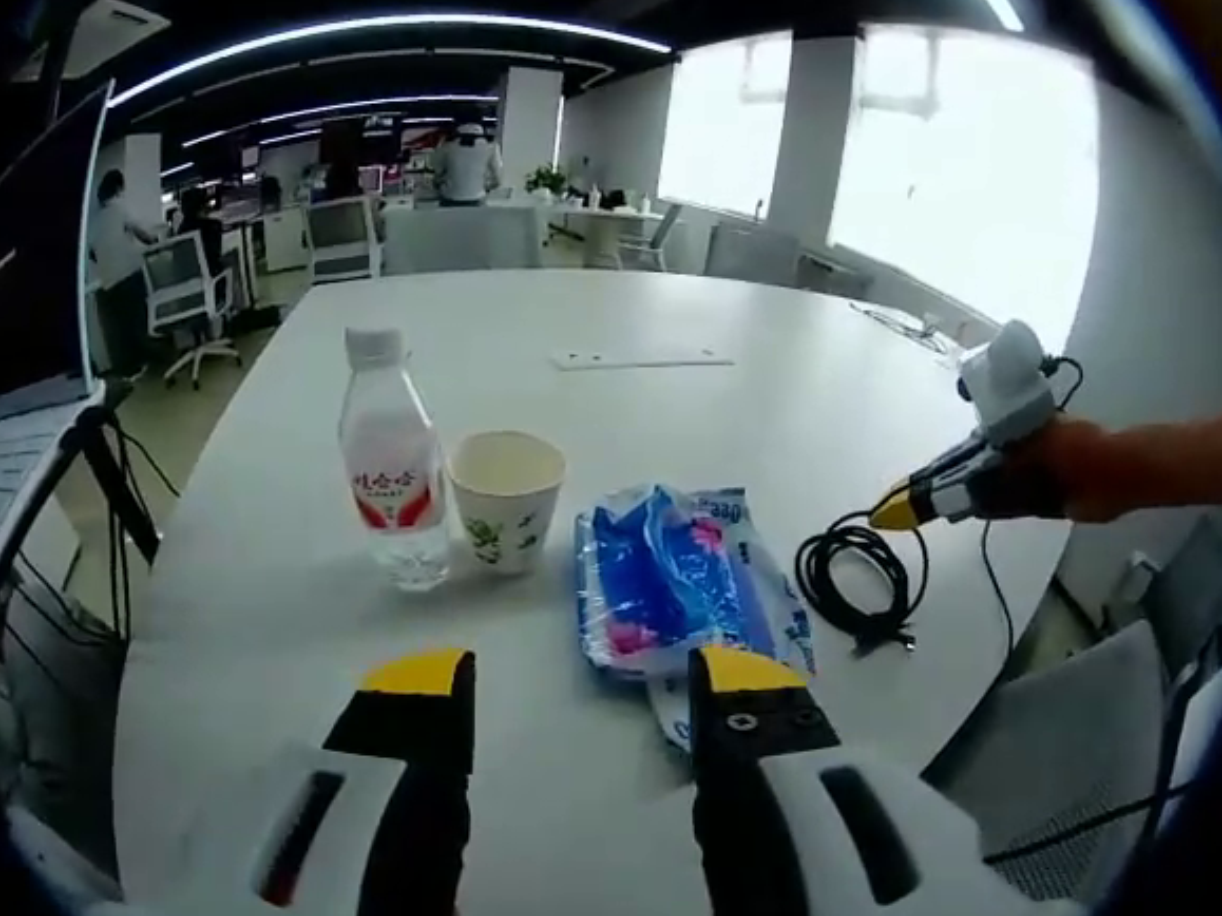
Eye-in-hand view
I'm wondering whether the white paper cup at column 507, row 473 is less wide than 100 millimetres.

Yep

how big is the white paper cup at column 507, row 473 lengthwise
In mm, please.

90 millimetres

How far is the white paper cup at column 507, row 473 from where the picture was taken (mm)?

295 millimetres

